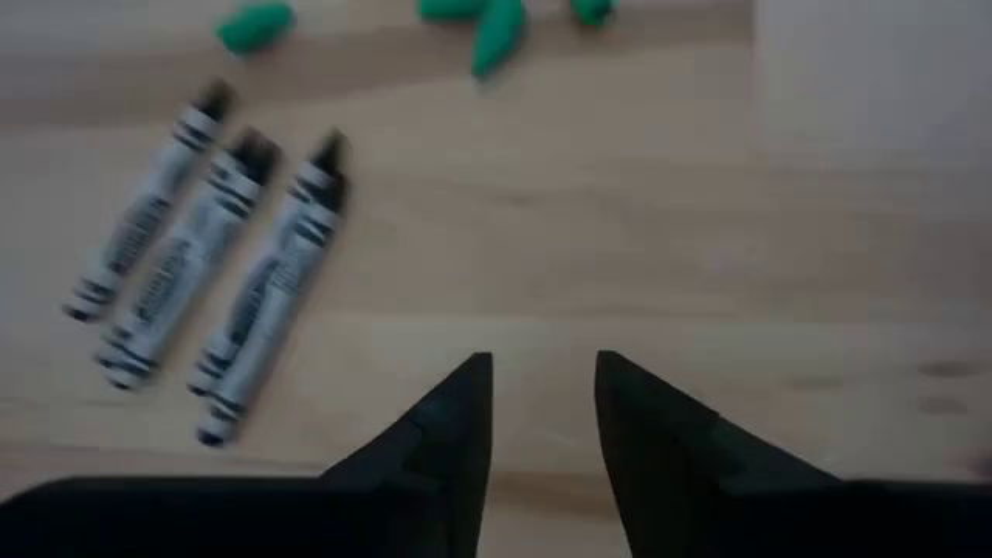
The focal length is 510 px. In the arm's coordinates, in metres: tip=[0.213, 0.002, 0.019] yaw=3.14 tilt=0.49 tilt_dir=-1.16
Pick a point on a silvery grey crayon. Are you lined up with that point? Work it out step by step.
Silvery grey crayon: at (197, 124)
Going straight down, the gripper lands at: (564, 357)
Offset right in the picture ~ -0.121 m
Offset up in the picture ~ 0.076 m
Picture right, in the arm's axes = (cos(yaw), sin(yaw)) = (cos(3.14), sin(3.14)) = (-1.000, 0.002)
Picture up, in the arm's axes = (-sin(yaw), cos(yaw)) = (-0.002, -1.000)
Move = offset right * picture right + offset up * picture up = -0.121 * (-1.000, 0.002) + 0.076 * (-0.002, -1.000) = (0.121, -0.076) m
Target = tip + move = (0.213, 0.002) + (0.121, -0.076) = (0.334, -0.074) m
Length of the move = sqrt(0.121**2 + (-0.076)**2) = 0.143 m
Lined up (within 0.02 m)? 0.143 >= 0.02, so no
